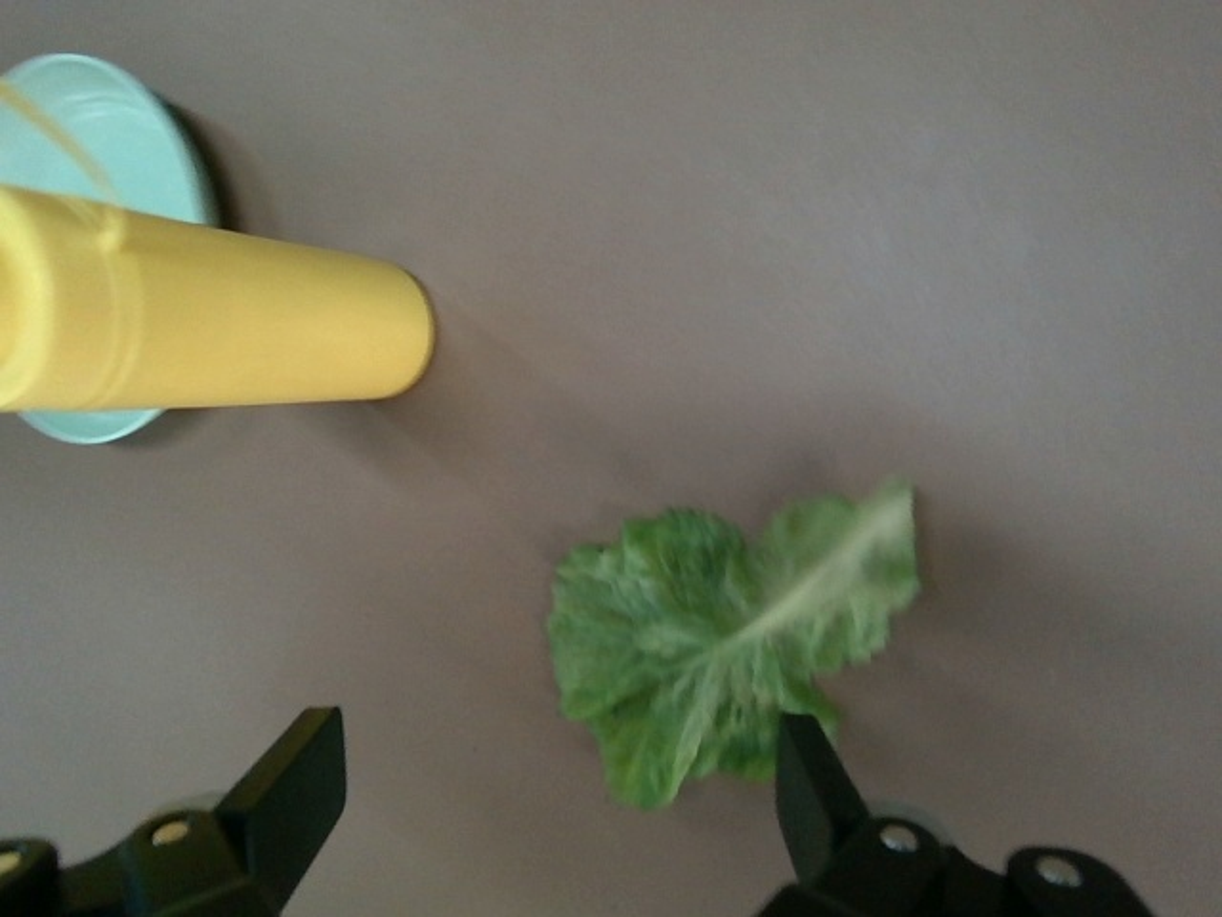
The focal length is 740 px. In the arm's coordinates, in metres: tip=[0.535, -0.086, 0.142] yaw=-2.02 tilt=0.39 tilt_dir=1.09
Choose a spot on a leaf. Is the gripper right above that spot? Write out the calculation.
Leaf: pixel (694, 635)
Going straight down, the gripper lands at: (716, 579)
Offset right in the image ~ -0.007 m
Offset up in the image ~ -0.020 m
Image right, in the arm's axes = (cos(yaw), sin(yaw)) = (cos(-2.02), sin(-2.02)) = (-0.434, -0.901)
Image up, in the arm's axes = (-sin(yaw), cos(yaw)) = (0.901, -0.434)
Move = offset right * image right + offset up * image up = -0.007 * (-0.434, -0.901) + (-0.020) * (0.901, -0.434) = (-0.015, 0.015) m
Target = tip + move = (0.535, -0.086) + (-0.015, 0.015) = (0.520, -0.071) m
Distance to move = sqrt((-0.015)**2 + 0.015**2) = 0.021 m
Lined up (within 0.02 m)? 0.021 >= 0.02, so no
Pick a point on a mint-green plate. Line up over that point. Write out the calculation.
Mint-green plate: pixel (96, 100)
Going straight down, the gripper lands at: (716, 579)
Offset right in the image ~ -0.328 m
Offset up in the image ~ 0.227 m
Image right, in the arm's axes = (cos(yaw), sin(yaw)) = (cos(-2.02), sin(-2.02)) = (-0.434, -0.901)
Image up, in the arm's axes = (-sin(yaw), cos(yaw)) = (0.901, -0.434)
Move = offset right * image right + offset up * image up = -0.328 * (-0.434, -0.901) + 0.227 * (0.901, -0.434) = (0.347, 0.197) m
Target = tip + move = (0.535, -0.086) + (0.347, 0.197) = (0.882, 0.111) m
Distance to move = sqrt(0.347**2 + 0.197**2) = 0.399 m
Lined up before moving (within 0.02 m)? 0.399 >= 0.02, so no
